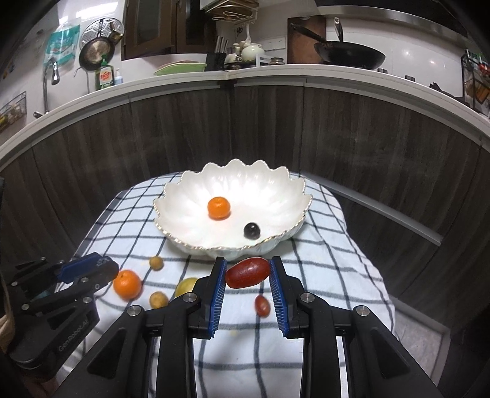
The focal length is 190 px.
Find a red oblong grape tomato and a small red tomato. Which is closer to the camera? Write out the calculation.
Red oblong grape tomato: pixel (250, 271), depth: about 10.8 cm
Small red tomato: pixel (262, 307), depth: about 21.0 cm
Comparison: 10.8 < 21.0
Answer: red oblong grape tomato
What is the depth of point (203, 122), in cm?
73.2
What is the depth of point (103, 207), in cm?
55.8
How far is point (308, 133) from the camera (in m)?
0.581
